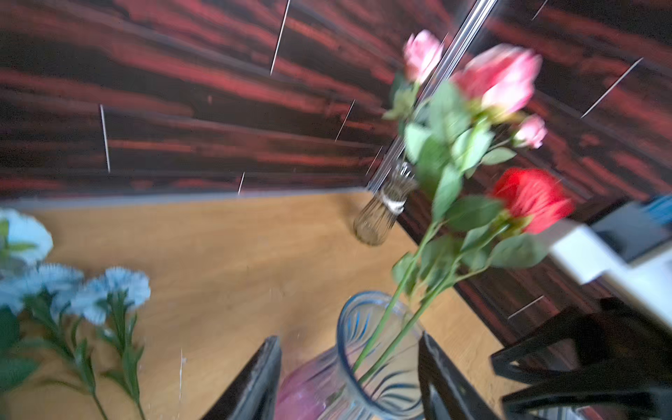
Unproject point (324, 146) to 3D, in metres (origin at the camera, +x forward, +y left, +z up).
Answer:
(0.635, 0.052, 0.167)

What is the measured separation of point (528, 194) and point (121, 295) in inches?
18.70

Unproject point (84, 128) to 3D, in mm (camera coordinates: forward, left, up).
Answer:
(332, 368, 112)

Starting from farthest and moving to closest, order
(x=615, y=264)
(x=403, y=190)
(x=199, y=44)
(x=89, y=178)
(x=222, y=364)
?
(x=403, y=190) > (x=89, y=178) > (x=199, y=44) > (x=222, y=364) > (x=615, y=264)

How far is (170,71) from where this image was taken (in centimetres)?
34.3

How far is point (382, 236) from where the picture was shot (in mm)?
642

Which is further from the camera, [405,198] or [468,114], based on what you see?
[405,198]

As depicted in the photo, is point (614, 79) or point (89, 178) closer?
point (89, 178)

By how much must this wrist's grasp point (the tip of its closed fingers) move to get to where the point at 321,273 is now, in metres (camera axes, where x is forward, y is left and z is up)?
(0.409, 0.049, -0.073)

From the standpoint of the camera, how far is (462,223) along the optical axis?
0.721ft

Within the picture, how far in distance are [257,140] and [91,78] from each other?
244 millimetres

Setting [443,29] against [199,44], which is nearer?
[199,44]

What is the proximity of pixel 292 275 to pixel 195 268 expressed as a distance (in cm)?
16.7

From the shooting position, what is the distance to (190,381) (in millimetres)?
292

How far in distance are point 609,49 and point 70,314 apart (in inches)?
39.25

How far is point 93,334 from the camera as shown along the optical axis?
0.281 metres

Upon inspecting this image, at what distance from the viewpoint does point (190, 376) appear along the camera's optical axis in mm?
296

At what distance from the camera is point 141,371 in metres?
0.278

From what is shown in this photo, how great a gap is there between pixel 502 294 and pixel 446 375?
73.3cm

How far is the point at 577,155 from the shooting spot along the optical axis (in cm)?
52.9

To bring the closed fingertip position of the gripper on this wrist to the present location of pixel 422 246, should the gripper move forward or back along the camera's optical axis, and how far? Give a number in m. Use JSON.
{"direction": "forward", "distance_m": 0.142}

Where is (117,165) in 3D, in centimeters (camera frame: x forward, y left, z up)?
(38.5, 37.3, 7.3)

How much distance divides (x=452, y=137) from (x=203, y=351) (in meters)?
0.390

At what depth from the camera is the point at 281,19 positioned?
377 millimetres

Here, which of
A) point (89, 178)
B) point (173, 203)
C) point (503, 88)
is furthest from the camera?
point (173, 203)

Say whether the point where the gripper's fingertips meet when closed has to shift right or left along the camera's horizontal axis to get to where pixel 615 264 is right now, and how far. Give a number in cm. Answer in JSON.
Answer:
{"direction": "right", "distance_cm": 15.3}

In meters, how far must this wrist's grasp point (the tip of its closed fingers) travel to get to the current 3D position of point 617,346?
0.189
